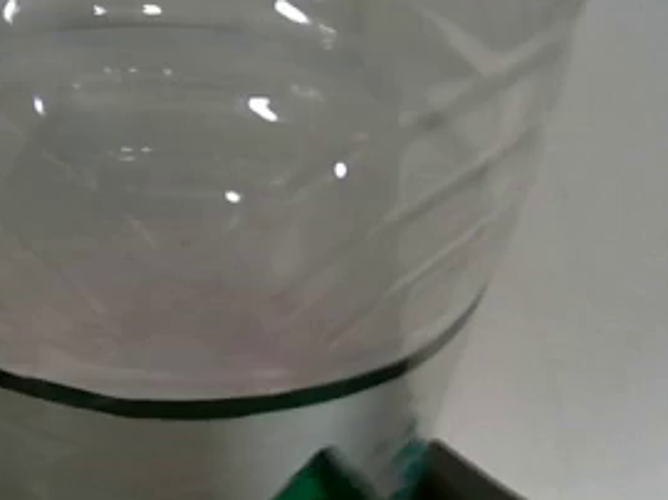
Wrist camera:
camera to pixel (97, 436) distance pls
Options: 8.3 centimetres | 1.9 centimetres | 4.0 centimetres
8.3 centimetres
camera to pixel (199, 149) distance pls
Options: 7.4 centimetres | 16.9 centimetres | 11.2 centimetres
11.2 centimetres
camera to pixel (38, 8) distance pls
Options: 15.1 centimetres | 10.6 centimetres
10.6 centimetres
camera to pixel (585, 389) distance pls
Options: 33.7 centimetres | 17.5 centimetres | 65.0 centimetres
17.5 centimetres
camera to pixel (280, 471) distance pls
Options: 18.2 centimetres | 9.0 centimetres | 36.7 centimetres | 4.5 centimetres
9.0 centimetres
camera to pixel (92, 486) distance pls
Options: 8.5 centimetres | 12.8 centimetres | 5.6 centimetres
8.5 centimetres
